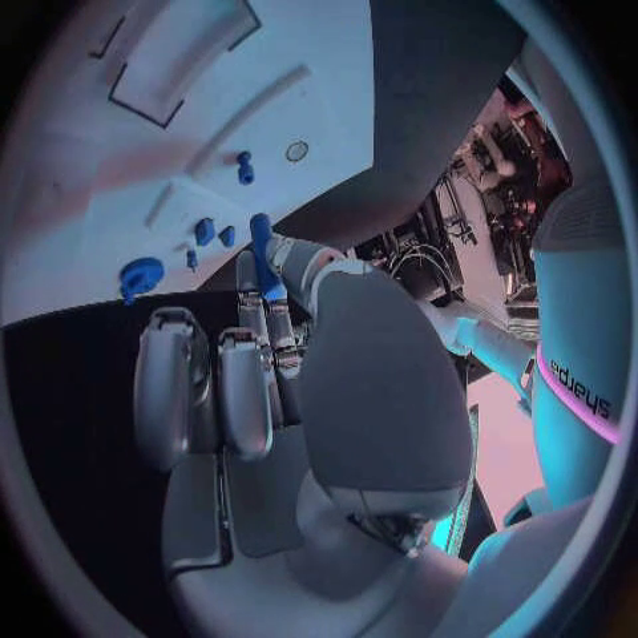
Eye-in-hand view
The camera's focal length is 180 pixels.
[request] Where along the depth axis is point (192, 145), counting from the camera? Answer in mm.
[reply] 89 millimeters
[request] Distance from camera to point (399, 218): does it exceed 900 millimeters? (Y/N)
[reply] N
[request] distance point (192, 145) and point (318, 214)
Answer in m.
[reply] 0.242 meters
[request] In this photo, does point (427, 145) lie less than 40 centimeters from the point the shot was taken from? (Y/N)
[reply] Y
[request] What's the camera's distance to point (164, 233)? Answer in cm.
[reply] 14.5 centimeters
